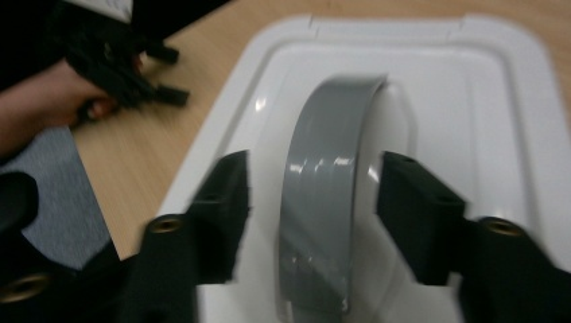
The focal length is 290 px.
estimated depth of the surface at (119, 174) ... 13.0 inches
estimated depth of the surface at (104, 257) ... 12.9 inches
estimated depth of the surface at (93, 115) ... 14.1 inches
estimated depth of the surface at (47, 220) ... 42.9 inches
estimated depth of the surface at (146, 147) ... 13.7 inches
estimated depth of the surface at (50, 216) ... 43.2 inches
